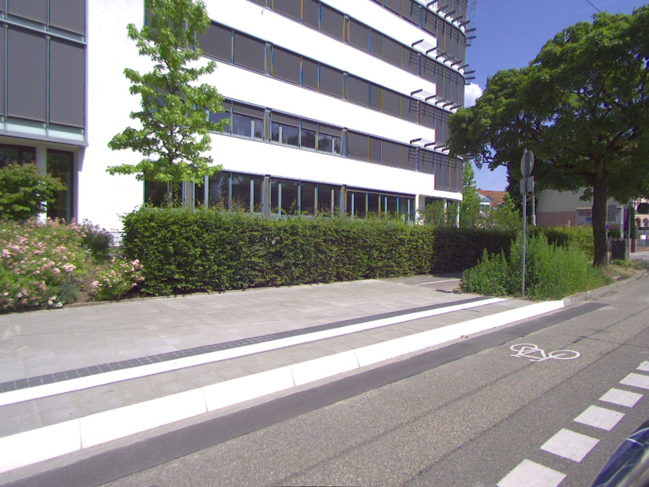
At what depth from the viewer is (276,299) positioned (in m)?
8.29

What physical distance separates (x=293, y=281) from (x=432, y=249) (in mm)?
6108

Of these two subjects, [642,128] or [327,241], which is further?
[642,128]

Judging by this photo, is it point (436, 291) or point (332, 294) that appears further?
point (436, 291)

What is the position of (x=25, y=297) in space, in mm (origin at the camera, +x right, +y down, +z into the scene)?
(-4994, 872, 6624)

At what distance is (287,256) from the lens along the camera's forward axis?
10388 mm

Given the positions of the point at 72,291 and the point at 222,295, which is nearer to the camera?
the point at 72,291

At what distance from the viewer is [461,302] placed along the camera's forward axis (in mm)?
8439

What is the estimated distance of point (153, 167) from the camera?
926 centimetres

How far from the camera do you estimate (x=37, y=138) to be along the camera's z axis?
1284cm

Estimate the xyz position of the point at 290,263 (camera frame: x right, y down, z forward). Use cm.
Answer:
(-87, 50, 1030)

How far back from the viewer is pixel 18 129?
12.5 metres

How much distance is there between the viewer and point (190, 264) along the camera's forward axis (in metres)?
8.70

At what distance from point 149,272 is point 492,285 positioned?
26.0 ft

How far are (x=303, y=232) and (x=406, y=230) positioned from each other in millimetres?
4452

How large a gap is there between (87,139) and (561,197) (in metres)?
63.3

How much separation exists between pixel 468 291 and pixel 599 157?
10338 mm

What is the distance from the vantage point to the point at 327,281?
11246 millimetres

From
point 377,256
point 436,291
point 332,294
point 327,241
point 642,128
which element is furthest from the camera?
point 642,128

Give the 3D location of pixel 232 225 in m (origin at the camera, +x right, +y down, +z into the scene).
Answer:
(-2.13, -0.41, 9.27)

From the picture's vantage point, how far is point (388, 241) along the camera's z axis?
13.0m

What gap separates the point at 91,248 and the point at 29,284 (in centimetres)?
384

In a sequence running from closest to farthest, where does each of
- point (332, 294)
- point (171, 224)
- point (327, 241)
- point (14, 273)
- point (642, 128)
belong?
point (14, 273) < point (171, 224) < point (332, 294) < point (327, 241) < point (642, 128)
